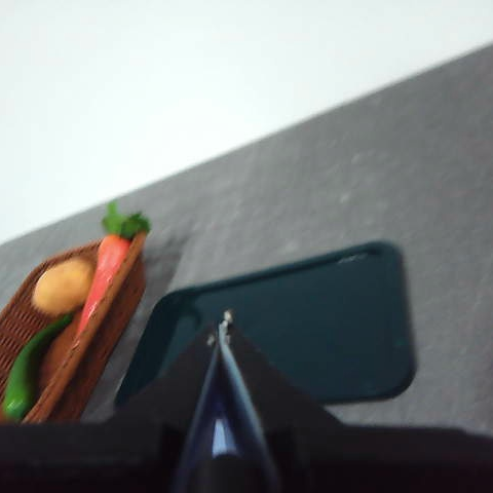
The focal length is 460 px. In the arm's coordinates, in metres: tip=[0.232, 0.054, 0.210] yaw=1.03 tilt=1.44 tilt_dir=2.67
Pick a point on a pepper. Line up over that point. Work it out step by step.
Pepper: at (28, 373)
Where the gripper would land: below the image
Error right in the image ≈ -0.302 m
Error up in the image ≈ 0.266 m
Image right, in the arm's axes = (cos(yaw), sin(yaw)) = (cos(1.03), sin(1.03)) = (0.515, 0.857)
Image up, in the arm's axes = (-sin(yaw), cos(yaw)) = (-0.857, 0.515)
Move = error right × image right + error up × image up = -0.302 × (0.515, 0.857) + 0.266 × (-0.857, 0.515) = (-0.383, -0.122) m
Target = tip + move = (0.232, 0.054) + (-0.383, -0.122) = (-0.151, -0.068) m
Distance to move = √((-0.383)² + (-0.122)²) = 0.402 m
Lined up before the move (within 0.02 m)? 0.402 ≥ 0.02, so no
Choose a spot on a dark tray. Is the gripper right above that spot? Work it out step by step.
Dark tray: at (335, 319)
Where the gripper would land: below the image
Error right in the image ≈ 0.018 m
Error up in the image ≈ 0.207 m
Image right, in the arm's axes = (cos(yaw), sin(yaw)) = (cos(1.03), sin(1.03)) = (0.515, 0.857)
Image up, in the arm's axes = (-sin(yaw), cos(yaw)) = (-0.857, 0.515)
Move = error right × image right + error up × image up = 0.018 × (0.515, 0.857) + 0.207 × (-0.857, 0.515) = (-0.168, 0.122) m
Target = tip + move = (0.232, 0.054) + (-0.168, 0.122) = (0.064, 0.176) m
Distance to move = √((-0.168)² + 0.122²) = 0.208 m
Lined up (within 0.02 m)? 0.208 ≥ 0.02, so no
